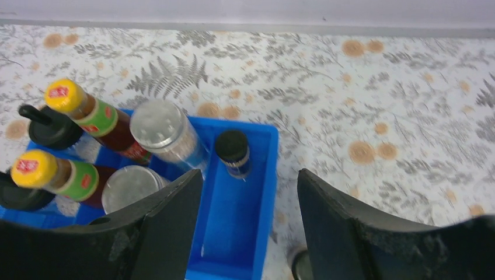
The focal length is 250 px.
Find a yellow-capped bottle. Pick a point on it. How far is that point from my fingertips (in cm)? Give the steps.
Where the fingertips would meet: pixel (248, 173), depth ~ 14.9 cm
Yellow-capped bottle: pixel (102, 119), depth ~ 28.1 cm
Forward = object depth - fingertip depth = 28.1 - 14.9 = 13.2 cm
Right of the fingertips ~ -16.5 cm
Down from the fingertips ~ -4.4 cm
Straight-line distance = sqrt(forward**2 + right**2 + down**2) = sqrt(13.2**2 + (-16.5)**2 + (-4.4)**2) = 21.6 cm
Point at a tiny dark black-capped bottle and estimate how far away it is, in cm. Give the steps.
Location: (231, 143)
Edge pixels: (219, 157), (249, 152)
Size in pixels = sqrt((249 - 219)**2 + (157 - 152)**2) = 30 px
True size ~ 3.6 cm
Depth = focal length * true size / size in pixels = 250 * 3.6 / 30 = 30.0 cm
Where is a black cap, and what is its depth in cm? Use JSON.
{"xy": [55, 132], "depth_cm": 32.1}
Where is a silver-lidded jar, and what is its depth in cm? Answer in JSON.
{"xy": [162, 129], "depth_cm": 26.5}
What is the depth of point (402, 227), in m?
0.061
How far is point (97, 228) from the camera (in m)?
0.063
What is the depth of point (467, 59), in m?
0.442
